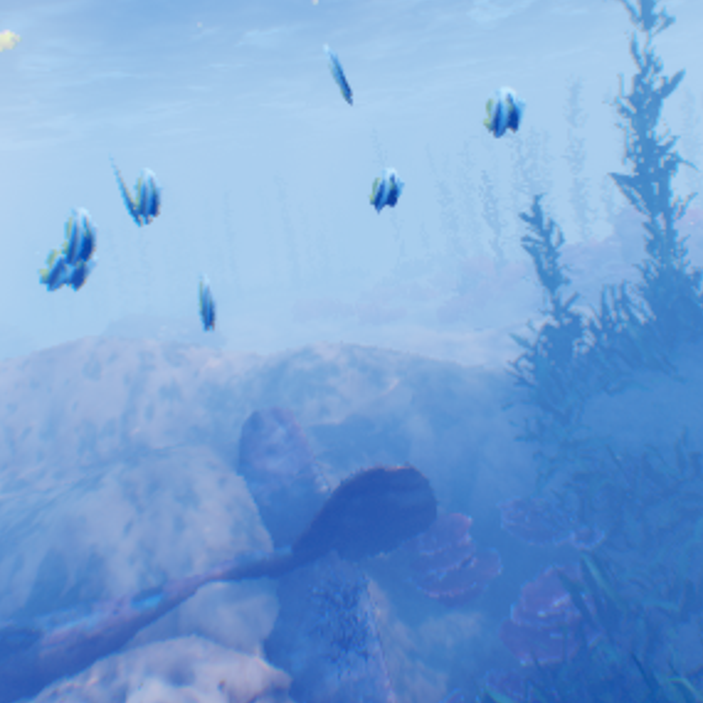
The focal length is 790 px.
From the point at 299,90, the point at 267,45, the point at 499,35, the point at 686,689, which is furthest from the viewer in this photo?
the point at 299,90

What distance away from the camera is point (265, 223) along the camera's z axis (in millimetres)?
56131

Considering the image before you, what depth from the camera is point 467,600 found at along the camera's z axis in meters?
11.6

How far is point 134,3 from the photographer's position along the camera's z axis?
2425 cm

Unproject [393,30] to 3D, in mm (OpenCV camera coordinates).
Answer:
(1995, -15237, 35189)

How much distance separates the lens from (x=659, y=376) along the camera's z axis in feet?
40.5

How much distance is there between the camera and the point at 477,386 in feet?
47.1

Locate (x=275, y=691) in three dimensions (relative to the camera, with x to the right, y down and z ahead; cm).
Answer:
(-84, 371, 1000)

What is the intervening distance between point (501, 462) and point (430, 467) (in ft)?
3.78

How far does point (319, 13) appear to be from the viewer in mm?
29462

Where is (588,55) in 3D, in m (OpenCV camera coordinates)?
(18.00, -22.40, 56.00)

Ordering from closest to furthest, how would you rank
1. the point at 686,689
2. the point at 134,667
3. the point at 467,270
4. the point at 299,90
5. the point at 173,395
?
the point at 686,689 → the point at 134,667 → the point at 173,395 → the point at 467,270 → the point at 299,90

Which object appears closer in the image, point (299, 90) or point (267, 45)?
point (267, 45)

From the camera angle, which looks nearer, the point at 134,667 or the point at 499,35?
the point at 134,667

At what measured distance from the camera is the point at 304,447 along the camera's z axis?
1230 centimetres

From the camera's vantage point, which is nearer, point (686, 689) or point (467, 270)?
point (686, 689)

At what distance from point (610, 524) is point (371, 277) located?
3842 centimetres

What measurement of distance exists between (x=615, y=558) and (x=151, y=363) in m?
9.50

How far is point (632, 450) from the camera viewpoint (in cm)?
1184

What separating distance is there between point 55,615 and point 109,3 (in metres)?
19.9

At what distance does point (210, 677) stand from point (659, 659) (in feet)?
17.2

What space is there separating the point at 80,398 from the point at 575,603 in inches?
392

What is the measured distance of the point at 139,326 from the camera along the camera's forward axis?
104ft
